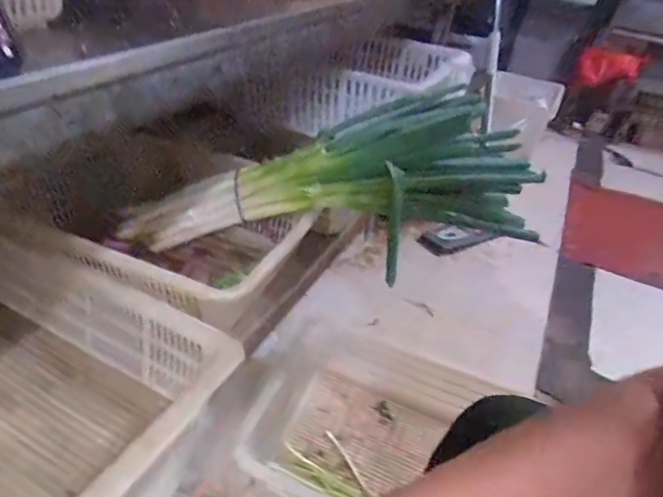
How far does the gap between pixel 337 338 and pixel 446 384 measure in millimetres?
252

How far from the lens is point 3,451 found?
0.64 m

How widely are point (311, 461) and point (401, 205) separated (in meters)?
0.52

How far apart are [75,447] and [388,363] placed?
627 millimetres

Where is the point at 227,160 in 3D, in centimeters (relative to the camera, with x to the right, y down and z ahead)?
(-20.1, -17.1, 94.4)

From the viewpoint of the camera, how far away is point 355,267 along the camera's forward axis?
1.49 metres

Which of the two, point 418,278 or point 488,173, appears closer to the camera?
point 488,173

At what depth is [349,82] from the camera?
3.409 feet

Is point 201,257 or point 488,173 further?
point 201,257

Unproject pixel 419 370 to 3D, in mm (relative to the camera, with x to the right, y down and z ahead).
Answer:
(190, 263, 1052)

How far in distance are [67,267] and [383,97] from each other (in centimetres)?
71.5

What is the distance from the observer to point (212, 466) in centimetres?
90.9

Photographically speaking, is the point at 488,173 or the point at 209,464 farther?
the point at 209,464

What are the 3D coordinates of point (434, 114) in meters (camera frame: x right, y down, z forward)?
(0.187, -0.244, 0.883)

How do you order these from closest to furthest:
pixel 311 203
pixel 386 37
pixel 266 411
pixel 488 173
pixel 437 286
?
pixel 488 173 → pixel 311 203 → pixel 266 411 → pixel 386 37 → pixel 437 286

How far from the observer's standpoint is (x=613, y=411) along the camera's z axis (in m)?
0.35

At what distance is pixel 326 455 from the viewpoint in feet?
3.16

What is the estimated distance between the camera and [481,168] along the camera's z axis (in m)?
0.81

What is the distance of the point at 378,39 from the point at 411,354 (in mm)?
818

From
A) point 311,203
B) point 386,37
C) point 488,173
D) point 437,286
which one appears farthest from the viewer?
point 437,286

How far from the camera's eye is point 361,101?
107.8 centimetres

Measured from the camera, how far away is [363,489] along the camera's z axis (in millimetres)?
921

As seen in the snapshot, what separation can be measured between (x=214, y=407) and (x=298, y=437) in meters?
0.18
